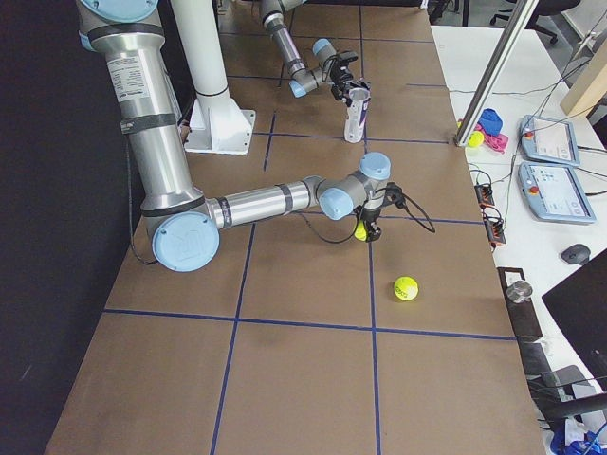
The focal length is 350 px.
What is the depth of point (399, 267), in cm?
112.3
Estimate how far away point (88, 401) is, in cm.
90.3
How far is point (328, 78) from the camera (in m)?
1.358
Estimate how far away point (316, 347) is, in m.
0.980
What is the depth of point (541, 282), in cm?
120.8
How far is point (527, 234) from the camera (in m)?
1.319
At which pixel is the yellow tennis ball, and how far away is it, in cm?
(406, 287), 101.8 cm
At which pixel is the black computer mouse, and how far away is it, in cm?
(577, 253), 124.4 cm
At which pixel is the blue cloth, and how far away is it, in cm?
(489, 119), 168.1 cm
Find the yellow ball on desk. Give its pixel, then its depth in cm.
(476, 139), 155.0 cm
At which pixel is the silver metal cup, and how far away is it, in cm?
(519, 291), 108.8 cm
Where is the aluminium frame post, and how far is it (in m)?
(513, 35), 1.058 m
